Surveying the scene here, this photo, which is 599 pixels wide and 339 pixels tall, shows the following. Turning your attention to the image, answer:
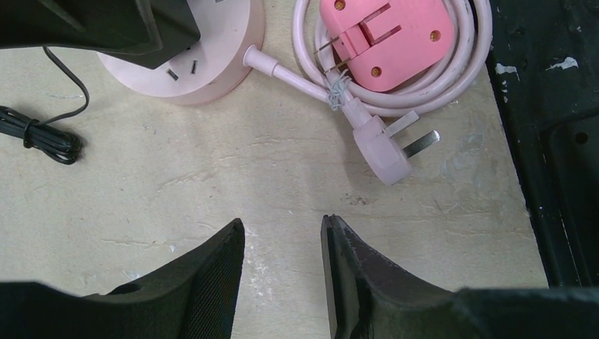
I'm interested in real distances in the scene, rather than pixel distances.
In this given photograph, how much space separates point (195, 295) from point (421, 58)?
0.162 meters

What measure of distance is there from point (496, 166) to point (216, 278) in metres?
0.170

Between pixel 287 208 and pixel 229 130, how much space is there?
63 mm

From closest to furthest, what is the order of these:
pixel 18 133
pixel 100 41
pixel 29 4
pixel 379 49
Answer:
pixel 29 4 → pixel 100 41 → pixel 379 49 → pixel 18 133

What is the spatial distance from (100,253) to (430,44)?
0.252m

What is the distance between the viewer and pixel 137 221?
0.229 metres

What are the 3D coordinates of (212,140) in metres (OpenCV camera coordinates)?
(-0.057, -0.019, 0.217)

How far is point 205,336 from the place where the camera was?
82mm

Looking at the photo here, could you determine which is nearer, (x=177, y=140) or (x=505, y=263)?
(x=505, y=263)

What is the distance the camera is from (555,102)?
180 millimetres

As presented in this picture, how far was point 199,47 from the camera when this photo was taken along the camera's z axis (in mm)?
186

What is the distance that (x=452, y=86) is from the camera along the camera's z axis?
0.183 meters

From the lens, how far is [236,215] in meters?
0.216

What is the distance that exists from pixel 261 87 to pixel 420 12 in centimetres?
10.0

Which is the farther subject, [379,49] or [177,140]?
[177,140]

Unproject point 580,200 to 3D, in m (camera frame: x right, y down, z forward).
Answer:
(0.154, 0.017, 0.177)

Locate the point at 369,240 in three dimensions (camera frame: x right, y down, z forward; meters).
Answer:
(0.043, 0.044, 0.203)

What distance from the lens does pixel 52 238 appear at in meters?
0.241

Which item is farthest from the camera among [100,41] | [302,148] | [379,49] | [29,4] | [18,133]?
[18,133]

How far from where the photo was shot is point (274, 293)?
0.214 m

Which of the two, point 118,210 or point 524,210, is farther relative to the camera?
point 118,210

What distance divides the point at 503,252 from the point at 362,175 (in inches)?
3.65

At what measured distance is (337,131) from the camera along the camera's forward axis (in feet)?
0.668
